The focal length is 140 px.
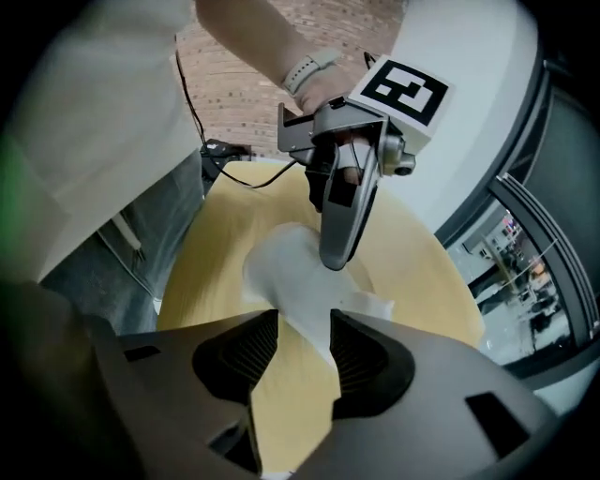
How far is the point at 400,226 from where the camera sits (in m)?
0.32

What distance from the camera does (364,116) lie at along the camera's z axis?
0.08 m

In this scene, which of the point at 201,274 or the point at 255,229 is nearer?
the point at 201,274

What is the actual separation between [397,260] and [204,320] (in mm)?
312

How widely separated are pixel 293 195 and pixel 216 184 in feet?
0.63

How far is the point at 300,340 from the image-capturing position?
5.37 inches

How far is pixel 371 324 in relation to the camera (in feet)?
0.22

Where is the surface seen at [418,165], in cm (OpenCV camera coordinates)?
(64.6, -41.8, 58.6)

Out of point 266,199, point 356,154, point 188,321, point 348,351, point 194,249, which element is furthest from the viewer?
point 266,199

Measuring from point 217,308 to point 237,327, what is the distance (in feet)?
0.33

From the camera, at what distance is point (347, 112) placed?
0.08 meters

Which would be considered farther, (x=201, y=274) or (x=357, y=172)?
(x=201, y=274)

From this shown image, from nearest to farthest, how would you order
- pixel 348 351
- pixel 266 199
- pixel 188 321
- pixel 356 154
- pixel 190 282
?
pixel 348 351 → pixel 356 154 → pixel 188 321 → pixel 190 282 → pixel 266 199

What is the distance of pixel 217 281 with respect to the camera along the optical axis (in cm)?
15.8

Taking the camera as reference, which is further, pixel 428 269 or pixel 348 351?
pixel 428 269

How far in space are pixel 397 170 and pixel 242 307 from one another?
228 mm

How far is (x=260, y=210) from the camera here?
25.9 cm

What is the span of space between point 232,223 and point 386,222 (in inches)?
13.31

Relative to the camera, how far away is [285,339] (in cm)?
13.5

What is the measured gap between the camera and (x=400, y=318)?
0.16 meters

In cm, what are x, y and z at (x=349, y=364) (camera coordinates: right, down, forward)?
(2.9, 7.3, 6.6)

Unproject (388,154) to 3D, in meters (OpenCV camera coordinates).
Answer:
(0.075, -0.075, 0.099)

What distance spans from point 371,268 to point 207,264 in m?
0.24
